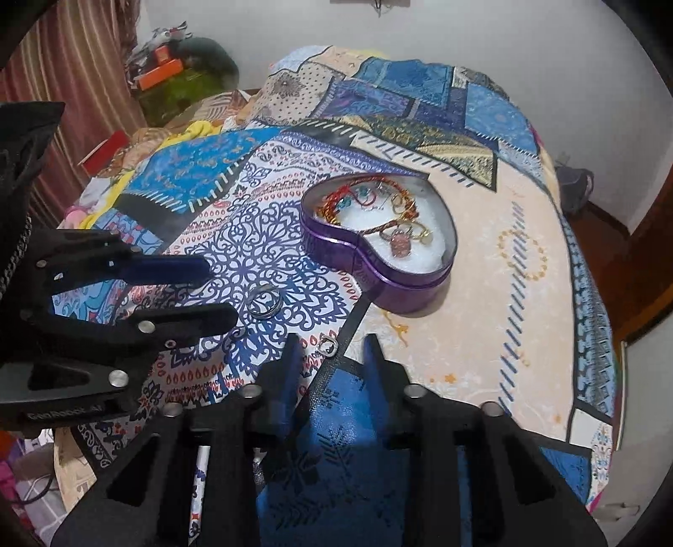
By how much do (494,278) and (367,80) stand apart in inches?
24.92

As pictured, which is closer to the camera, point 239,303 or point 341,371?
point 341,371

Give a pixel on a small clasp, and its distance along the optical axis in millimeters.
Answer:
[327, 347], 127 millimeters

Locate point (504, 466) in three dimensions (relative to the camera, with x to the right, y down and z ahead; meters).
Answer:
(0.044, 0.047, 0.040)

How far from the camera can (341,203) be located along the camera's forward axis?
171 millimetres

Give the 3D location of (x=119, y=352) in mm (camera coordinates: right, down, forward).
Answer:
(-76, 27, 70)

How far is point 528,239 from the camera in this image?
7.19 inches

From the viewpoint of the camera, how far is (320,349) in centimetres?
12.7

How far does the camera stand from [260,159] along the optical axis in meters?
0.237

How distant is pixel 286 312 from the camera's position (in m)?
0.143

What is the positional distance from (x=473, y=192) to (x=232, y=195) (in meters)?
0.233

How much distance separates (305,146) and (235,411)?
9.76 inches

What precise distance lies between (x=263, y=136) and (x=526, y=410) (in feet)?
1.235

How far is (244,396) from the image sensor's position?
7.5cm

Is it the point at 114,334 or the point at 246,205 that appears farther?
the point at 246,205

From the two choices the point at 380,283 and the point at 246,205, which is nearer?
the point at 380,283

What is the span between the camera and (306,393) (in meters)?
0.112

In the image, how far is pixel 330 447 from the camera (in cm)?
9.3
